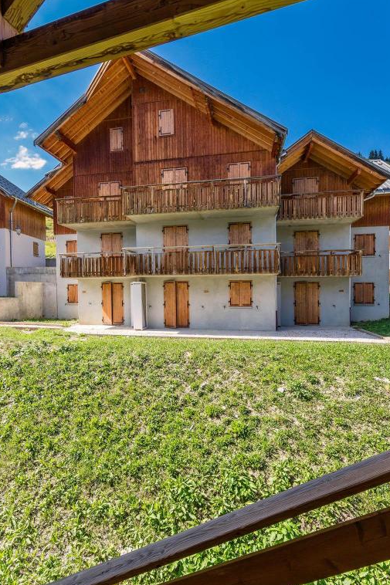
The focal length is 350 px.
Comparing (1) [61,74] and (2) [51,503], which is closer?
(1) [61,74]

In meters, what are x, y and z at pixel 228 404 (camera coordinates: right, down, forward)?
(0.59, 2.00, 5.98)

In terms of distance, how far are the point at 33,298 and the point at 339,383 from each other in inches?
619

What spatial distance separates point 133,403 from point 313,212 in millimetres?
11873

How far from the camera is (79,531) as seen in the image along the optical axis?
12.6 feet

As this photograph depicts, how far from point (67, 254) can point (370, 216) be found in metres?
14.6

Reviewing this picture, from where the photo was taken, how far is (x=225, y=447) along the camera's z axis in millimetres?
4977

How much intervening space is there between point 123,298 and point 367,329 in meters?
10.2

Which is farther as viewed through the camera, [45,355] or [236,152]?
[236,152]

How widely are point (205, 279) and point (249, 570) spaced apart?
13.2m

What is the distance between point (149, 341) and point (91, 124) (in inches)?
411

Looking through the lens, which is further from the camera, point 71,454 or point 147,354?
point 147,354

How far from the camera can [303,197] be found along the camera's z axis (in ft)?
49.4

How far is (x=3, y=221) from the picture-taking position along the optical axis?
22198mm

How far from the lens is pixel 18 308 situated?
16897 millimetres

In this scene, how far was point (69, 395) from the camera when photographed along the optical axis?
6422 mm

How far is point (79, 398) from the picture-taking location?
20.8 ft

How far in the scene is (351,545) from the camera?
98 cm

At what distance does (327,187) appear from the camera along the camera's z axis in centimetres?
1557

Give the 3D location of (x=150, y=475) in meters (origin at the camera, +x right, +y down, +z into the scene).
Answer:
(-0.60, 2.49, 4.52)

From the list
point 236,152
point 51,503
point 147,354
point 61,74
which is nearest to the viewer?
point 61,74

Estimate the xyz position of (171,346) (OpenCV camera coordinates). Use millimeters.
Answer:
(-636, 1436, 8916)

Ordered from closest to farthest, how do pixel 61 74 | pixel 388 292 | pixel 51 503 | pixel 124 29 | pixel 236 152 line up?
pixel 124 29
pixel 61 74
pixel 51 503
pixel 236 152
pixel 388 292
